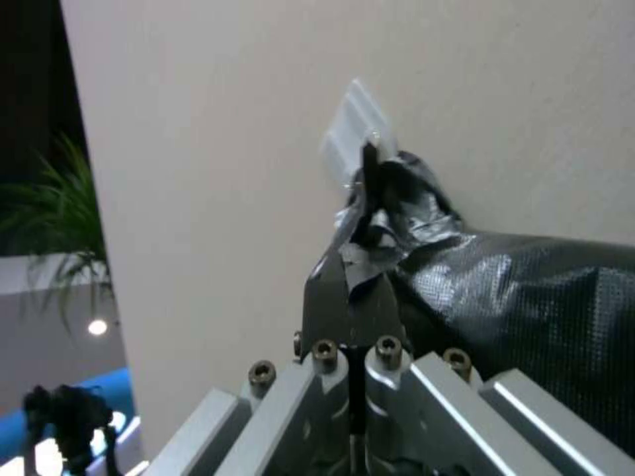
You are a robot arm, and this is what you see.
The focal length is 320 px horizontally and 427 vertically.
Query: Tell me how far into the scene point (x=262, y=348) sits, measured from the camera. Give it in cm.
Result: About 25.1 cm.
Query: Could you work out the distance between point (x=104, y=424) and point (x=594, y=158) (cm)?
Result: Close to 128.0 cm.
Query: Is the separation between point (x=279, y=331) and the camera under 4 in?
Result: no
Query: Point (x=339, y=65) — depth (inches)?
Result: Point (x=339, y=65) sits about 7.1 in away.
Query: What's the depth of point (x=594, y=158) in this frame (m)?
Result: The depth is 0.105 m.
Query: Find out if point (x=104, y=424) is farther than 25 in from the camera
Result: yes
